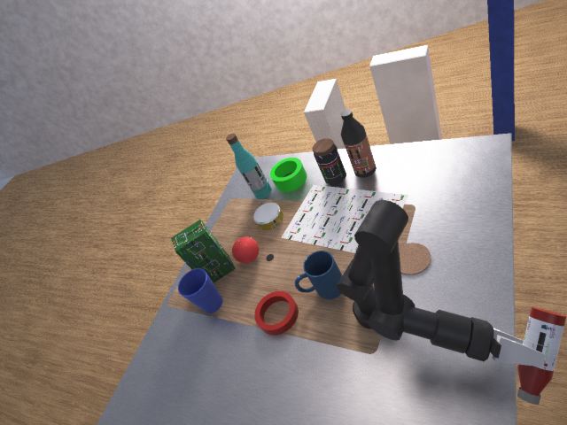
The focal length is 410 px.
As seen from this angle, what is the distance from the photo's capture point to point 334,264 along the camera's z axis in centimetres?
90.5

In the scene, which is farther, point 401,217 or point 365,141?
point 365,141

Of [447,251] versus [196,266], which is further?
[196,266]

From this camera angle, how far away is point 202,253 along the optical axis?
106.2 cm

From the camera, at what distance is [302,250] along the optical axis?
109.0cm

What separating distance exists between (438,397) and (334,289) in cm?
30.0

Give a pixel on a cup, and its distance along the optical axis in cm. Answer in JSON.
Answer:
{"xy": [205, 295], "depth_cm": 100.6}

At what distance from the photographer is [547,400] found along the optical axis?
1.376 meters

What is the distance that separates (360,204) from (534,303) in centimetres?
98.4

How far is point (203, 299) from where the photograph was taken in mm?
1011

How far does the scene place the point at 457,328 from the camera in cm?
64.9

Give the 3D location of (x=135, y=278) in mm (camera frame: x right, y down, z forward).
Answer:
(-955, 425, 2635)

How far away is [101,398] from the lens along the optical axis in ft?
6.863

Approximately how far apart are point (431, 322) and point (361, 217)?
1.500 ft

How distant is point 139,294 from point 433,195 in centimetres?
201.7

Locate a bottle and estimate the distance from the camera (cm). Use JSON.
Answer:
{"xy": [249, 168], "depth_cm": 121.9}

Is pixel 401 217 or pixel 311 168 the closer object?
pixel 401 217

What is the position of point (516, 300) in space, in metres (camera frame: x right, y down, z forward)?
(0.931, 0.352, 1.633)

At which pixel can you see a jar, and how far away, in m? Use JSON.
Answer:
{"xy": [329, 161], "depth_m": 1.145}

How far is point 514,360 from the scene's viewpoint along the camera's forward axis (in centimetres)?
61.9
